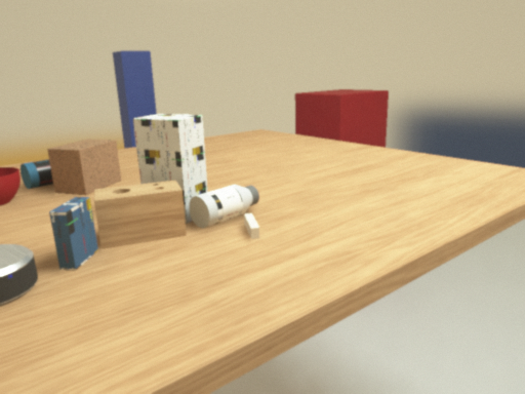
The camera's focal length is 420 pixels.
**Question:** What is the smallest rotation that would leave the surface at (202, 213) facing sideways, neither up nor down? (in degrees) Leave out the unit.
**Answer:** 0

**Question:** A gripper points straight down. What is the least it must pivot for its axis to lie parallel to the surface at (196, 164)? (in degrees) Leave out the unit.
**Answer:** 0

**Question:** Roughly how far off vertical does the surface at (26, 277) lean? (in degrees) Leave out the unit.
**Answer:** 0

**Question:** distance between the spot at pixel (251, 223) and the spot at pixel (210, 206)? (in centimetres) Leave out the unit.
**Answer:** 6.0

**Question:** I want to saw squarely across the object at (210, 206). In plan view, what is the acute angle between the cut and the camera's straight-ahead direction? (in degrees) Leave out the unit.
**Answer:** 46

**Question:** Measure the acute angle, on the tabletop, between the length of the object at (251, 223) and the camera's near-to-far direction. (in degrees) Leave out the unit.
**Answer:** 11

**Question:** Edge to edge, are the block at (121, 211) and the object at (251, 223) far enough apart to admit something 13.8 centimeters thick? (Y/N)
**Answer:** N

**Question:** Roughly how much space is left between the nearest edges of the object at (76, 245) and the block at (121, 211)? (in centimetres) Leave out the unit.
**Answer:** 0.6

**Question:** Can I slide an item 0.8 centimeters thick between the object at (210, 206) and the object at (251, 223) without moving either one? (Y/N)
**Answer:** Y

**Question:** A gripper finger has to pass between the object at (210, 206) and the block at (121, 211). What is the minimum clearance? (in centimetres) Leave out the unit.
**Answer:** 1.3

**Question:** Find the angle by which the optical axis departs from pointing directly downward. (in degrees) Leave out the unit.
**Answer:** 73

